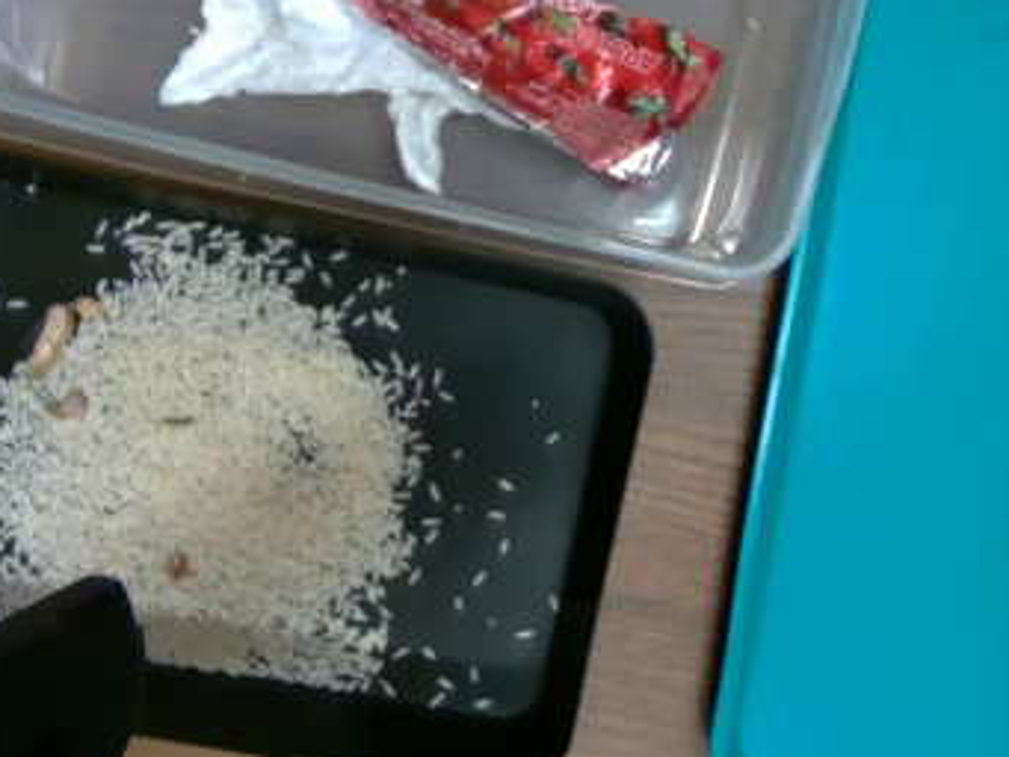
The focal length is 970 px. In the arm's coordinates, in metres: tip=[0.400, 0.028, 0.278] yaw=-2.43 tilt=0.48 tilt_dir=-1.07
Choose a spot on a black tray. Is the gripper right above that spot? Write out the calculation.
Black tray: at (537, 338)
Going straight down, the gripper lands at: (524, 388)
Offset right in the picture ≈ 0.004 m
Offset up in the picture ≈ 0.019 m
Picture right, in the arm's axes = (cos(yaw), sin(yaw)) = (cos(-2.43), sin(-2.43)) = (-0.757, -0.653)
Picture up, in the arm's axes = (-sin(yaw), cos(yaw)) = (0.653, -0.757)
Move = offset right · picture right + offset up · picture up = 0.004 · (-0.757, -0.653) + 0.019 · (0.653, -0.757) = (0.009, -0.017) m
Target = tip + move = (0.400, 0.028) + (0.009, -0.017) = (0.409, 0.011) m
Length of the move = √(0.009² + (-0.017)²) = 0.019 m
Lined up (within 0.02 m)? 0.019 < 0.02, so yes
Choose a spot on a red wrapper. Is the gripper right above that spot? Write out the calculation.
Red wrapper: at (596, 72)
Going straight down, the gripper lands at: (524, 388)
Offset right in the picture ≈ 0.022 m
Offset up in the picture ≈ 0.114 m
Picture right, in the arm's axes = (cos(yaw), sin(yaw)) = (cos(-2.43), sin(-2.43)) = (-0.757, -0.653)
Picture up, in the arm's axes = (-sin(yaw), cos(yaw)) = (0.653, -0.757)
Move = offset right · picture right + offset up · picture up = 0.022 · (-0.757, -0.653) + 0.114 · (0.653, -0.757) = (0.058, -0.101) m
Target = tip + move = (0.400, 0.028) + (0.058, -0.101) = (0.458, -0.073) m
Length of the move = √(0.058² + (-0.101)²) = 0.116 m
Lined up (within 0.02 m)? 0.116 ≥ 0.02, so no
